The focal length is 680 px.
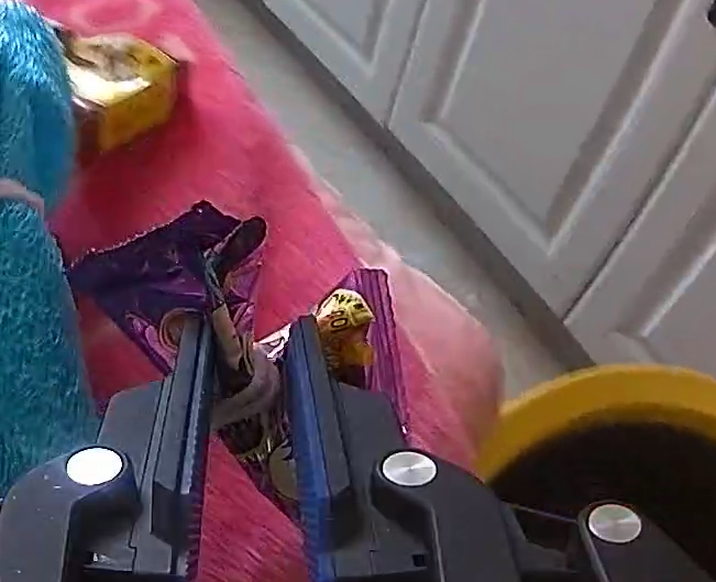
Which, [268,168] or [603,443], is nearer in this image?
[268,168]

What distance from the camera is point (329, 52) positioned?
1.066 m

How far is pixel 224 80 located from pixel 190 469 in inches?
8.49

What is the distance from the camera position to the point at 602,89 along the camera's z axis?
0.673 meters

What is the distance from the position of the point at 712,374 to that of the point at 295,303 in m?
0.629

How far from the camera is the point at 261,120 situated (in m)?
0.259

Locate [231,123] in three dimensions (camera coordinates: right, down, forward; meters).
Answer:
(-0.048, -0.063, 0.247)

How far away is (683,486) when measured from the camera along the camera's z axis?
1.044 ft

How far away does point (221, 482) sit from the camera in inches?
6.73

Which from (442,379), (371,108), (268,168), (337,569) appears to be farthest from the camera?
(371,108)

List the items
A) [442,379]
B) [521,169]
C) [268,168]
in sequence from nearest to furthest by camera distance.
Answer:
[442,379]
[268,168]
[521,169]

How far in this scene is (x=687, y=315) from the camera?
682 mm

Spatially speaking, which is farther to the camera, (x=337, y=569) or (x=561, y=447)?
(x=561, y=447)

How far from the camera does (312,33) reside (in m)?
1.087

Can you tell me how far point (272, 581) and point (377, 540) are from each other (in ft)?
0.324

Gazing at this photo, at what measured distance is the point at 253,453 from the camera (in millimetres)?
130

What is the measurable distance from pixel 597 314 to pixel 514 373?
15.8cm

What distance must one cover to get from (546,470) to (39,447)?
238 mm

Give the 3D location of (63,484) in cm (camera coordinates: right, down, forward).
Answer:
(-3.4, 2.5, 7.4)

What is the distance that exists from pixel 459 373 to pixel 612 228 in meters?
0.583

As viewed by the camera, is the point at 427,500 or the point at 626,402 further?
the point at 626,402

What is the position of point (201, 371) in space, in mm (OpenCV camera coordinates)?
(-24, 13, 103)

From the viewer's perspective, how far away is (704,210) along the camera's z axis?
622mm
